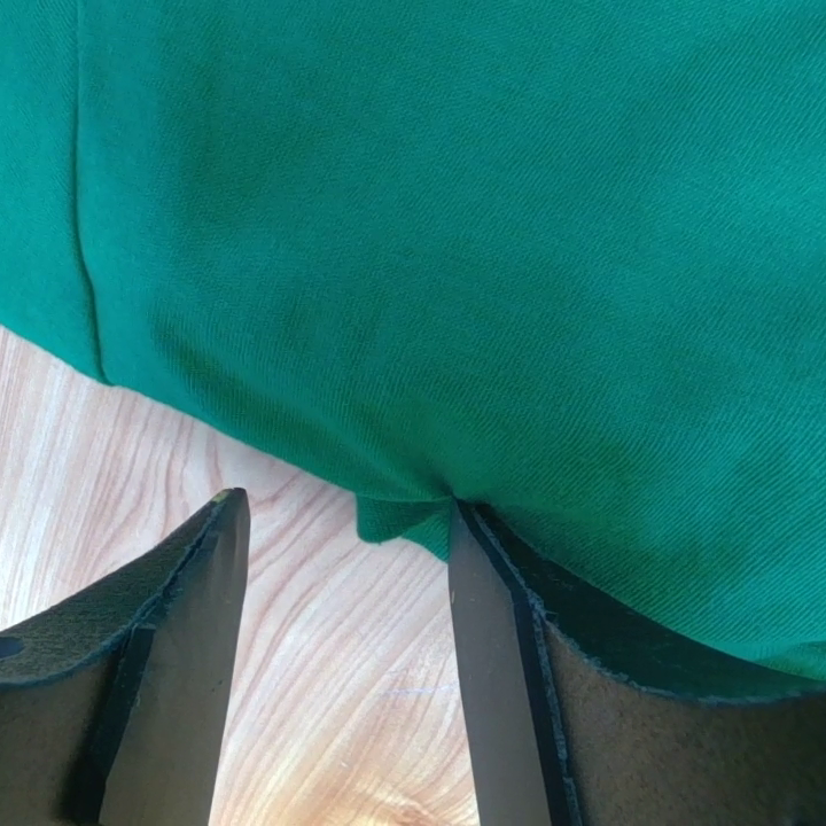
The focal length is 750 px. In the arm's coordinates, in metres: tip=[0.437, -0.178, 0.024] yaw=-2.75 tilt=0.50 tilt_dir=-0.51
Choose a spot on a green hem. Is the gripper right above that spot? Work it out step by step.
Green hem: pixel (299, 453)
Going straight down, the gripper lands at: (357, 499)
Offset right in the image ≈ -0.012 m
Offset up in the image ≈ 0.009 m
Image right, in the arm's axes = (cos(yaw), sin(yaw)) = (cos(-2.75), sin(-2.75)) = (-0.924, -0.382)
Image up, in the arm's axes = (-sin(yaw), cos(yaw)) = (0.382, -0.924)
Move = offset right * image right + offset up * image up = -0.012 * (-0.924, -0.382) + 0.009 * (0.382, -0.924) = (0.015, -0.004) m
Goal = tip + move = (0.437, -0.178) + (0.015, -0.004) = (0.452, -0.182) m
Length of the move = sqrt(0.015^2 + (-0.004)^2) = 0.016 m
Lined up (within 0.02 m)? 0.016 < 0.02, so yes
